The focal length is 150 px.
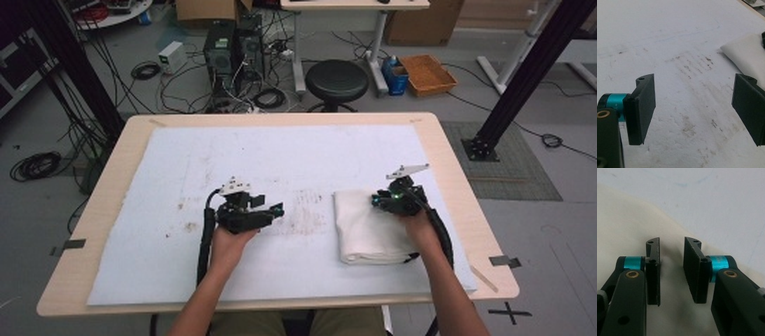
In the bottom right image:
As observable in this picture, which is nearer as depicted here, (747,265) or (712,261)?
(712,261)

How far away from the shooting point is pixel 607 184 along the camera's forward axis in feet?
0.489

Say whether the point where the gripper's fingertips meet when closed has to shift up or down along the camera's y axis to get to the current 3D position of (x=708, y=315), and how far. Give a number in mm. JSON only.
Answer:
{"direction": "down", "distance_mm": 40}

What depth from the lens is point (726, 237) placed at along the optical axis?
0.144m

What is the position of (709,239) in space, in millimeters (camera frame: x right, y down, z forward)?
(24, -11, 141)

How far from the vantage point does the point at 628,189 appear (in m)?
0.150

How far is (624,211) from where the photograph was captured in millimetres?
138

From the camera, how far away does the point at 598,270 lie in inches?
4.41

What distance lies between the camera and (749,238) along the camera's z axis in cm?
14.7

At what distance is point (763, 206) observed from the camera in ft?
0.542

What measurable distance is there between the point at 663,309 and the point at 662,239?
0.058 meters

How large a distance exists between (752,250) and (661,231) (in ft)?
0.263

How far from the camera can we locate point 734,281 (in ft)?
0.235

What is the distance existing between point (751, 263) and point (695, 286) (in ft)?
0.238

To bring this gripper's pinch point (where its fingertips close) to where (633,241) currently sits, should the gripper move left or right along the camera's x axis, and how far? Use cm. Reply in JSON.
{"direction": "left", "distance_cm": 3.2}

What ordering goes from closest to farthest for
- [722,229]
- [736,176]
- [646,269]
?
[646,269], [722,229], [736,176]

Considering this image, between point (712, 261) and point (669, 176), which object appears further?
point (669, 176)

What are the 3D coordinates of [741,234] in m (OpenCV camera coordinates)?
(0.054, -0.016, 0.148)

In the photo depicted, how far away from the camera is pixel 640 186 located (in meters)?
0.154

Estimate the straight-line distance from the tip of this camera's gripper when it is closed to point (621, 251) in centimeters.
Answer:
4.2

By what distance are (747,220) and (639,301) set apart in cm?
13.6

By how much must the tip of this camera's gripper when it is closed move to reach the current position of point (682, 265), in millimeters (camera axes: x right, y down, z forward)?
(10, 5, 16)

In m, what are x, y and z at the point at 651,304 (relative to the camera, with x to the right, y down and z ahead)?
(-0.017, 0.029, 0.083)

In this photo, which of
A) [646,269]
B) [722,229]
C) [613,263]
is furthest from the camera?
[722,229]

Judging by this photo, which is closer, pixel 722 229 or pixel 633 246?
pixel 633 246

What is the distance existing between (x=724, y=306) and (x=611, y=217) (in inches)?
4.65
